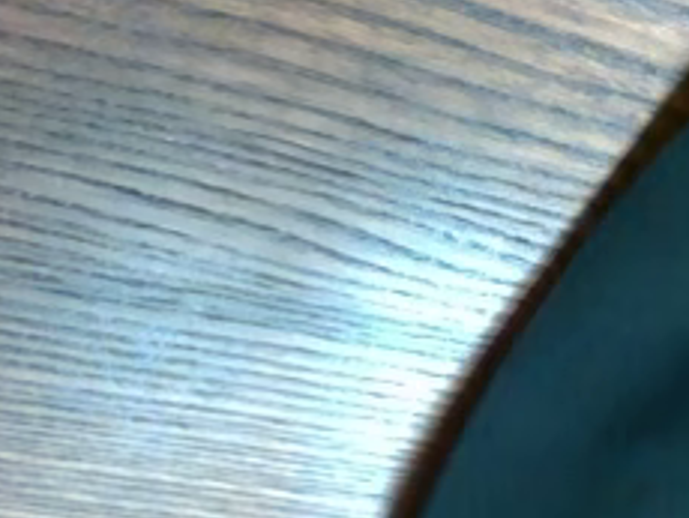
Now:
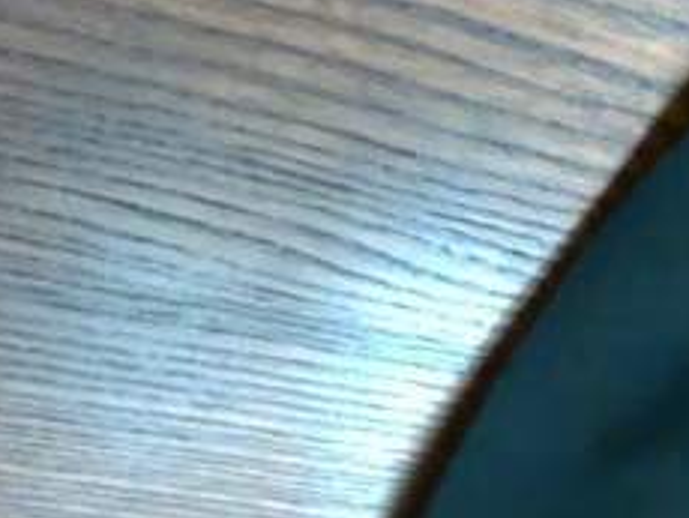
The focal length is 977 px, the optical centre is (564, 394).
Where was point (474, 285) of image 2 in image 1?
[477, 273]
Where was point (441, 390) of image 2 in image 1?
[444, 378]
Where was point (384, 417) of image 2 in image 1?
[386, 405]
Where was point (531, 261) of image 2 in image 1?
[534, 249]
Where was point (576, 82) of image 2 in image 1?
[581, 67]
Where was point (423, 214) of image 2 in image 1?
[426, 200]
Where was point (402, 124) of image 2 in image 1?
[405, 109]
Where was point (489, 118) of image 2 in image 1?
[493, 103]
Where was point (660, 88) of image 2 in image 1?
[664, 73]
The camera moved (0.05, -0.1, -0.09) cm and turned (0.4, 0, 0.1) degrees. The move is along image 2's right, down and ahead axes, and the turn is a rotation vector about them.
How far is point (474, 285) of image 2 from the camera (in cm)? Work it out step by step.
Same point in image 1: (477, 273)
Lens distortion: small
With the camera's turn undone = (477, 273) rotated by (-0.4, 0, -0.1) degrees = (477, 280)
Disparity in y = 280 - 285 = -5 px, too small to triangulate
Estimated depth ≈ 18.3 cm
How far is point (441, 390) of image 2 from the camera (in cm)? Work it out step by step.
Same point in image 1: (444, 378)
Lens distortion: small
With the camera's turn undone = (444, 378) rotated by (-0.4, 0, -0.1) degrees = (444, 385)
Disparity in y = 385 - 390 = -5 px, too small to triangulate
Estimated depth ≈ 19.7 cm
